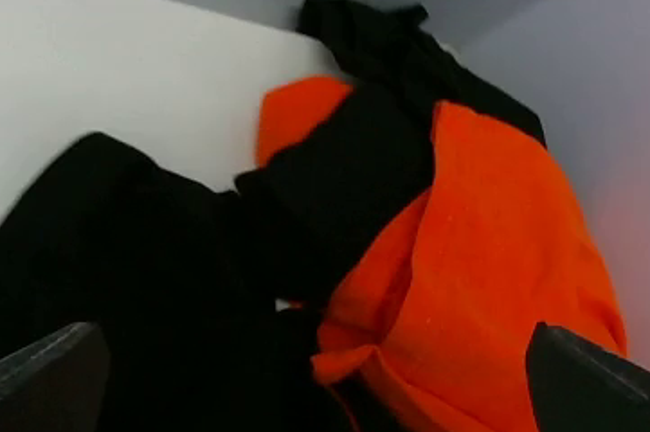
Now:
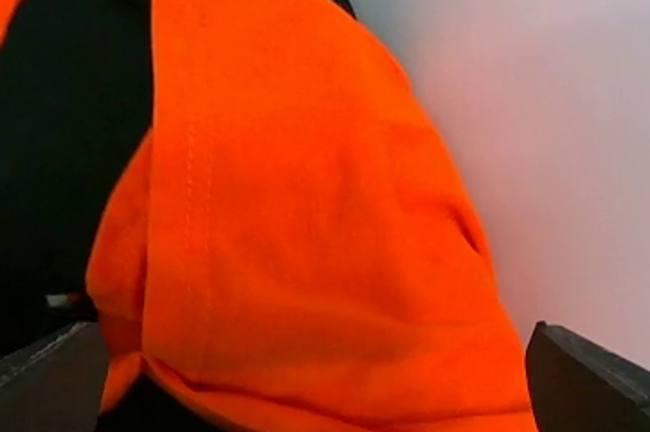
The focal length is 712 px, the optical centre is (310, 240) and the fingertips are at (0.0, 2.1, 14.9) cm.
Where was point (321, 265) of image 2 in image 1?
[518, 321]
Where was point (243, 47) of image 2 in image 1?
[490, 161]
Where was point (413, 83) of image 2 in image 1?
[587, 223]
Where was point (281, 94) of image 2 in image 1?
[511, 198]
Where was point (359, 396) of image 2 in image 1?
[523, 426]
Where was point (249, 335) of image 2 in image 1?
[457, 355]
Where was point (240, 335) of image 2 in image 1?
[451, 354]
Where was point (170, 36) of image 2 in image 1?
[447, 142]
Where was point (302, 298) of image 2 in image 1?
[499, 341]
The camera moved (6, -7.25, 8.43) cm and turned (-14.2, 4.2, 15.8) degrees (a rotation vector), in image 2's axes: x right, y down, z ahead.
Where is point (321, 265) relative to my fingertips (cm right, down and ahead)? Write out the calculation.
In image 1: (518, 321)
Lens distortion: small
Corrected for the turn = (518, 321) rotated by (14.2, -4.2, -15.8) degrees = (455, 93)
Disparity in y = 93 − 265 = -172 px
Pixels from centre = 93 − 240 = -147 px
Depth = (focal length × move down − pixels from centre × move ahead) ÷ disparity = (712 × (-7.25) − (-147) × 8.43) ÷ (-172) = (-5162 − (-1239.21)) ÷ (-172) = -3922.79 ÷ (-172) = 22.8 cm
Right of the camera = (x − centre x) × depth ÷ focal length = (321 − 310) × 22.8 ÷ 712 = 0.4 cm
Down from the camera = (y − centre y) × depth ÷ focal length = (265 − 240) × 22.8 ÷ 712 = 0.8 cm
Offset = (right, down, depth) − fingertips = (0.4, 0.8, 22.8) − (0.0, 2.1, 14.9) = (0.4, -1.3, 7.9) cm
Between the fingers? no
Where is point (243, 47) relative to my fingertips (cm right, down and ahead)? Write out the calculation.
In image 1: (490, 161)
Lens distortion: small
Corrected for the turn = (490, 161) rotated by (14.2, -4.2, -15.8) degrees = (391, -65)
Disparity in x = 391 − 243 = 148 px
Pixels from centre = 391 − 310 = 81 px
Depth = (focal length × move right − pixels from centre × move ahead) ÷ disparity = (712 × 6 − 81 × 8.43) ÷ 148 = (4272 − 682.83) ÷ 148 = 3589.17 ÷ 148 = 24.3 cm
Right of the camera = (x − centre x) × depth ÷ focal length = (243 − 310) × 24.3 ÷ 712 = -2.3 cm
Down from the camera = (y − centre y) × depth ÷ focal length = (47 − 240) × 24.3 ÷ 712 = -6.6 cm
Offset = (right, down, depth) − fingertips = (-2.3, -6.6, 24.3) − (0.0, 2.1, 14.9) = (-2.3, -8.7, 9.4) cm
Between the fingers? no
